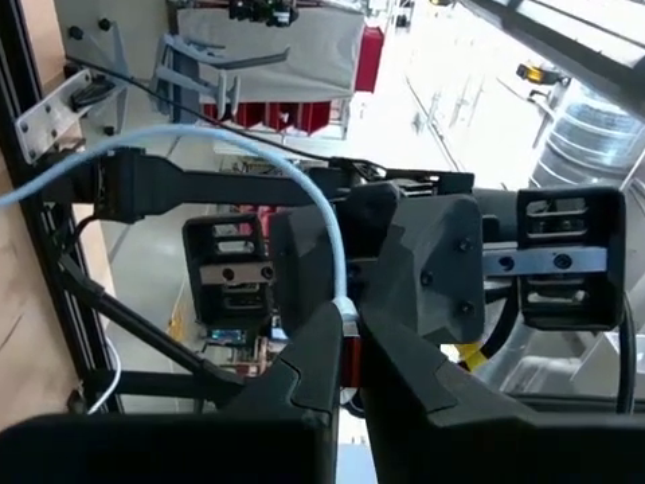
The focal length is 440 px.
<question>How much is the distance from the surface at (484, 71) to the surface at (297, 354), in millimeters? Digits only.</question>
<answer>4922</answer>
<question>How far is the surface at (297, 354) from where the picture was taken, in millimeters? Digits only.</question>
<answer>75</answer>
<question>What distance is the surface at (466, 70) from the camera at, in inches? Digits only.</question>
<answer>177.0</answer>
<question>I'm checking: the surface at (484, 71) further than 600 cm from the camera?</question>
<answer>no</answer>
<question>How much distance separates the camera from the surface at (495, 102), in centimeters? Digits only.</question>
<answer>393.5</answer>
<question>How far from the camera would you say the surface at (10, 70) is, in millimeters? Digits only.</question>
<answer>425</answer>
